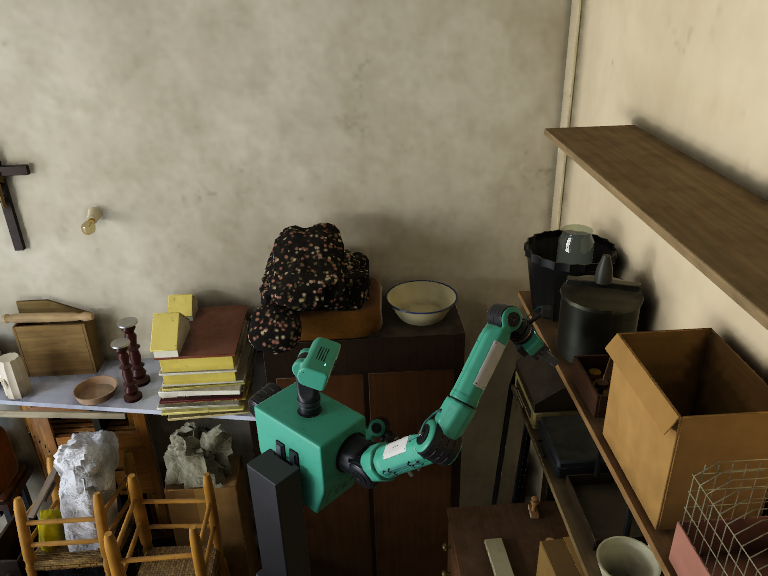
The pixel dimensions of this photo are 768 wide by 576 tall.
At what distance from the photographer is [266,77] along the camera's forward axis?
97.67 inches

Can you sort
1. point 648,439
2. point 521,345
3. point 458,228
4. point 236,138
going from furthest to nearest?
point 458,228 > point 236,138 > point 521,345 > point 648,439

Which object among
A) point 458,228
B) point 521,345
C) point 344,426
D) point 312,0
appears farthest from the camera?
point 458,228

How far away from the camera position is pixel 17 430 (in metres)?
3.130

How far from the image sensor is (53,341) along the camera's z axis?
280.9cm

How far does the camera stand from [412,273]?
288.3 centimetres

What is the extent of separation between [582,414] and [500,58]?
143.1 cm

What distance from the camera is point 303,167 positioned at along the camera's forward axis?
2.643 meters

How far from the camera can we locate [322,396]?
2207 mm

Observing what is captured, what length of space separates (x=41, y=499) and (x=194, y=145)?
151.1 centimetres

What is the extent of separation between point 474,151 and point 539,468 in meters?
1.571

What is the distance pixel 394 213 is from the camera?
275.4cm

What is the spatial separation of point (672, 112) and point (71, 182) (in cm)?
218.0

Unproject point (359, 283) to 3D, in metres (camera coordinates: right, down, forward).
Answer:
(-0.094, -0.017, 2.547)

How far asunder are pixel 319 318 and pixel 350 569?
1.371 meters

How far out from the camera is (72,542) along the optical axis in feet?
8.605

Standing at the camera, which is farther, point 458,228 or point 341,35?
point 458,228

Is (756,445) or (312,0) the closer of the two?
(756,445)

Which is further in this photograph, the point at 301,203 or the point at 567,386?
the point at 301,203

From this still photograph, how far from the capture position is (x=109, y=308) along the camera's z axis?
2872mm

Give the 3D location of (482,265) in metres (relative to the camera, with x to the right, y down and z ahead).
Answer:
(0.430, -0.098, 2.886)

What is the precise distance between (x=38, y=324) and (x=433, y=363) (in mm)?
1716

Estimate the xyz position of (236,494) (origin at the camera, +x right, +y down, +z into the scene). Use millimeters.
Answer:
(-627, 877, 2808)
